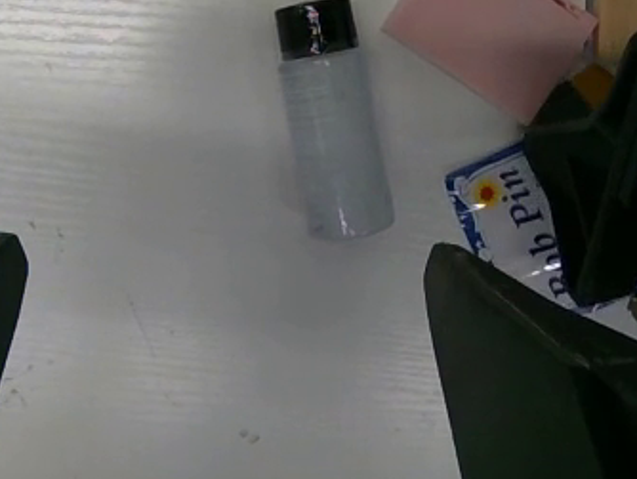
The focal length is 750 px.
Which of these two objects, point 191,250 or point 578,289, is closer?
point 578,289

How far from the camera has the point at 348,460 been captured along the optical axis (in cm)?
34.6

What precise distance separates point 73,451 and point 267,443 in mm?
84

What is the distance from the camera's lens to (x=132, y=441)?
0.33 m

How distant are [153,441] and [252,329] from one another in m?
0.07

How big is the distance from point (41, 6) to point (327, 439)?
22.0 cm

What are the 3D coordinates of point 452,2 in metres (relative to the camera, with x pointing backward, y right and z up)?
(-0.300, 0.054, 0.095)

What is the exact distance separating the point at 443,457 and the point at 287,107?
0.570ft

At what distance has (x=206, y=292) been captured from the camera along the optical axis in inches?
12.41

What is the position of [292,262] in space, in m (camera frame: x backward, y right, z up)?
(-0.319, -0.011, -0.009)

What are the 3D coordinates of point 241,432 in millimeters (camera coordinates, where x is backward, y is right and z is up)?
(-333, -34, -83)

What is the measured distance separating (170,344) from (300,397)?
0.06 meters

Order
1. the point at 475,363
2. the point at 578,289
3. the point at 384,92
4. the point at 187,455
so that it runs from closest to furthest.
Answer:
the point at 475,363 → the point at 578,289 → the point at 384,92 → the point at 187,455

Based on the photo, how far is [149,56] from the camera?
287mm

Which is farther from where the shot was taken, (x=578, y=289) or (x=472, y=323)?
(x=578, y=289)

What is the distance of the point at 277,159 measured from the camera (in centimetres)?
30.7

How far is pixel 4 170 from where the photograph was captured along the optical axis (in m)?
0.29

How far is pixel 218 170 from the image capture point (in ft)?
1.00

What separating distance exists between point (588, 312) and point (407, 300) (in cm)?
7.7

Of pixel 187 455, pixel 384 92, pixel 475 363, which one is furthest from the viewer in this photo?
pixel 187 455

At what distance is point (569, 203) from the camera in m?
0.28

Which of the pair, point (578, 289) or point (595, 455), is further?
point (578, 289)

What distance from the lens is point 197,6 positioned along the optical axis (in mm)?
286
